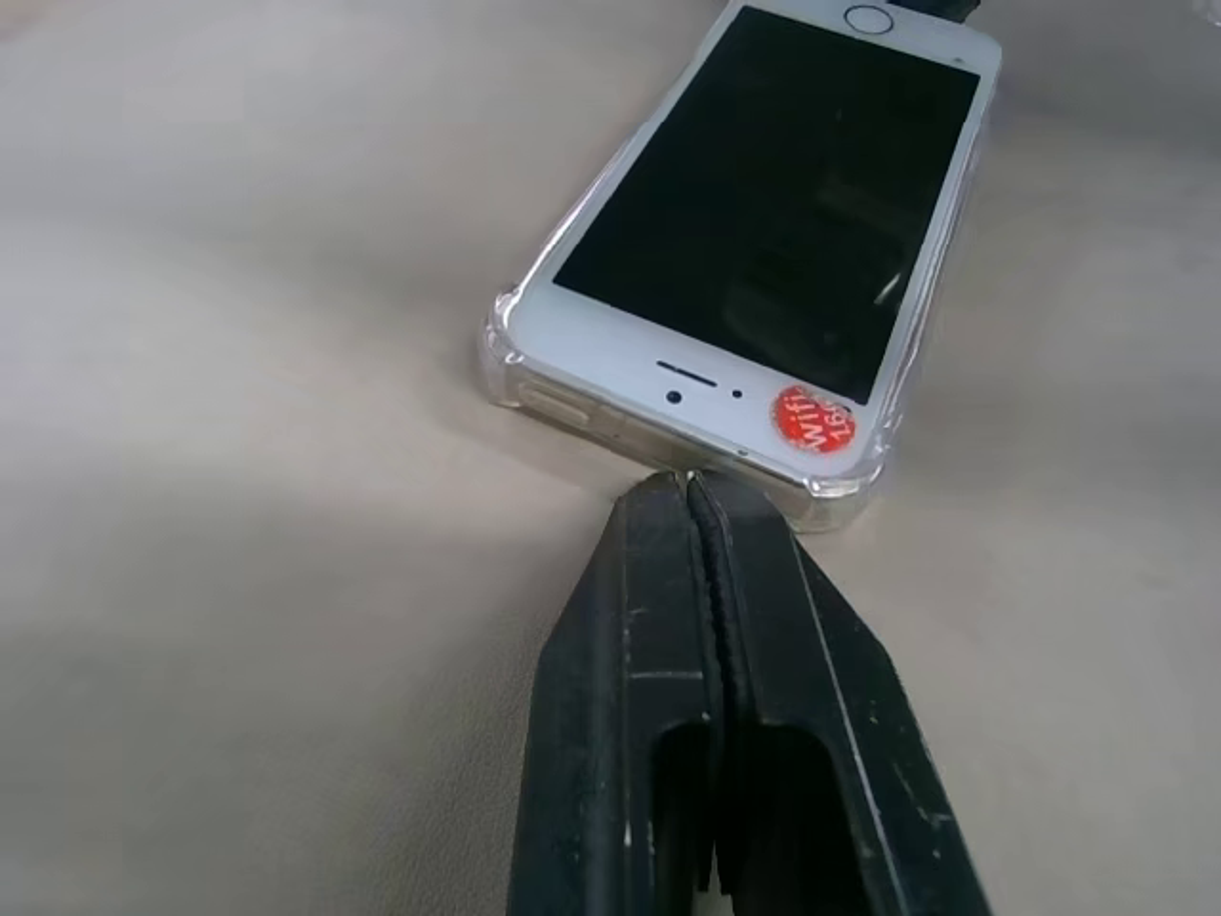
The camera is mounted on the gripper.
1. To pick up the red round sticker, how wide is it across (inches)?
0.5
